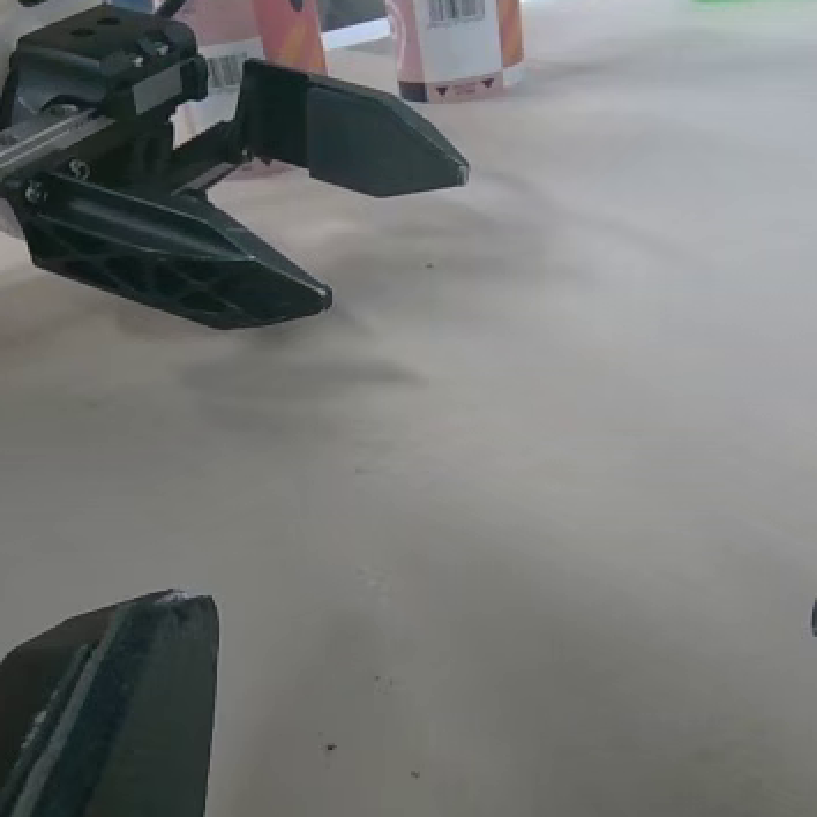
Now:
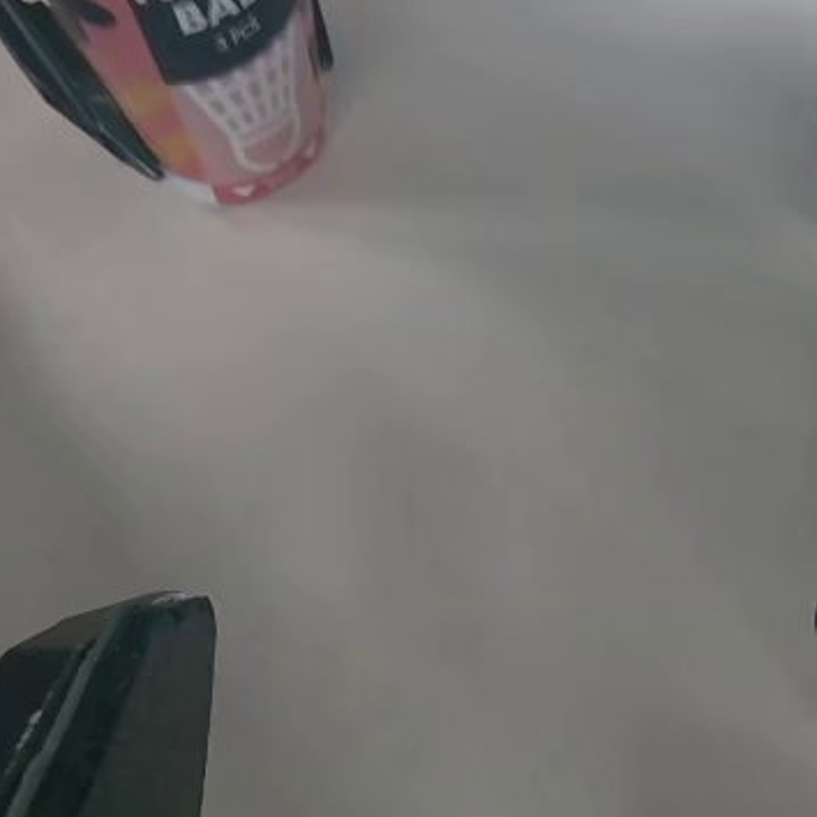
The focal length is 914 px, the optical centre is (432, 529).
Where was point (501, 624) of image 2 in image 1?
out of view
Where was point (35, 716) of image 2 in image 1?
on the gripper
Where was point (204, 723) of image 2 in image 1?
on the gripper
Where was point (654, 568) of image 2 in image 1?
out of view
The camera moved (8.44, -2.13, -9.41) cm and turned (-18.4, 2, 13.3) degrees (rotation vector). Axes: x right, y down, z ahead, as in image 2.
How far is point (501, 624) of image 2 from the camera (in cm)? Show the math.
In image 1: out of view, so can't triangulate
Depth ≈ 17.9 cm
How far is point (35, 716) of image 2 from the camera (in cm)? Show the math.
In image 1: it moves with the camera, so can't triangulate
Depth ≈ 6.5 cm
